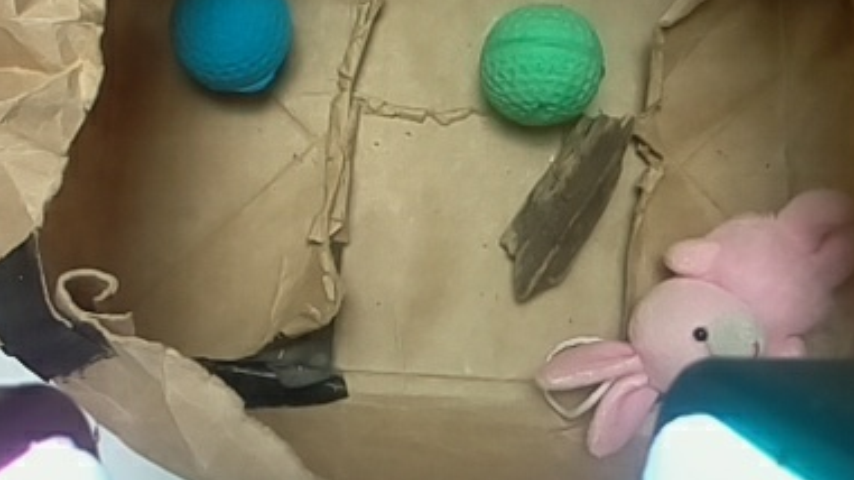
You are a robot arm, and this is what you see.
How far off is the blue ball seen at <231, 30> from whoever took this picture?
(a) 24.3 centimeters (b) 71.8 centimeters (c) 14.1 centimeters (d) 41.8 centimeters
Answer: a
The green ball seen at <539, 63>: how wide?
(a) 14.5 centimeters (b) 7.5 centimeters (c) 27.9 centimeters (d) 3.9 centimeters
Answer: d
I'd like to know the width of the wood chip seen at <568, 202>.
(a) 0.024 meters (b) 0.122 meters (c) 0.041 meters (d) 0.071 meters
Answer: a
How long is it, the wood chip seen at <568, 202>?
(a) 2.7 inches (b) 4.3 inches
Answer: a
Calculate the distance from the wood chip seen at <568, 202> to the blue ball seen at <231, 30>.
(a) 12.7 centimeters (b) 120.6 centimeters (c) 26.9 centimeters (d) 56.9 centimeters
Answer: a
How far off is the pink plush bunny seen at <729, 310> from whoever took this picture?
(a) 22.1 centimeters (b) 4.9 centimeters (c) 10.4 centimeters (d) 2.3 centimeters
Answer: a
